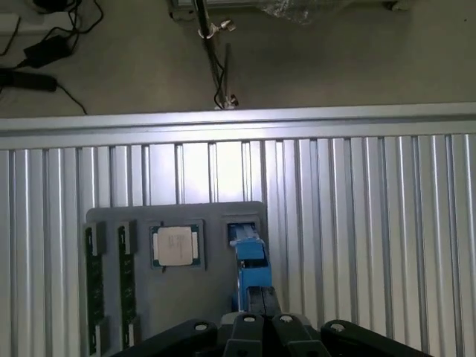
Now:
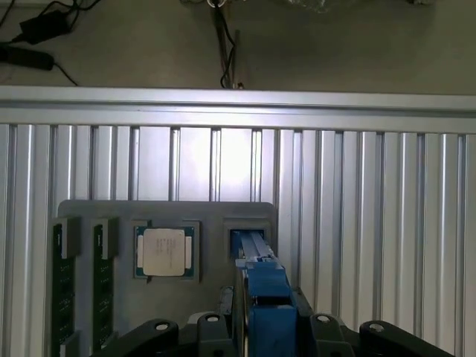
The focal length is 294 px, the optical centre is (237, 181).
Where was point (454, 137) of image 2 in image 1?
[409, 139]
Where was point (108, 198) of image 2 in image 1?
[126, 204]
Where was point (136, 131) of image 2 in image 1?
[146, 148]
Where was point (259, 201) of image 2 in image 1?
[251, 200]
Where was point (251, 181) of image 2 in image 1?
[243, 183]
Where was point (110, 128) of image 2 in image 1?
[125, 147]
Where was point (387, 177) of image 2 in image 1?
[355, 174]
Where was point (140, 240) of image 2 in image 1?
[155, 237]
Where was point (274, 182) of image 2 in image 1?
[262, 184]
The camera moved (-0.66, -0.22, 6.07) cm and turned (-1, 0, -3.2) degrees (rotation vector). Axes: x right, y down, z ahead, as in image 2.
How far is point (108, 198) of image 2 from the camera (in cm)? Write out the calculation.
Same point in image 1: (126, 204)
Lens distortion: small
Corrected for the turn = (126, 204) rotated by (1, 0, 3.2) degrees = (125, 193)
Parallax in x = 125 - 108 = 17 px
Pixels from centre = 125 - 237 = -112 px
Depth = (focal length * move right - pixels from centre * move ahead) / parallax = (294 * (-0.66) - (-112) * 6.07) / 17 = (-194.04 - (-679.84)) / 17 = 485.8 / 17 = 28.6 cm
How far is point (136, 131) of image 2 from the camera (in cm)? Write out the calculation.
Same point in image 1: (146, 148)
Lens distortion: small
Corrected for the turn = (146, 148) rotated by (1, 0, 3.2) degrees = (148, 138)
Parallax in x = 148 - 136 = 12 px
Pixels from centre = 148 - 237 = -89 px
Depth = (focal length * move right - pixels from centre * move ahead) / parallax = (294 * (-0.66) - (-89) * 6.07) / 12 = (-194.04 - (-540.23)) / 12 = 346.19 / 12 = 28.8 cm
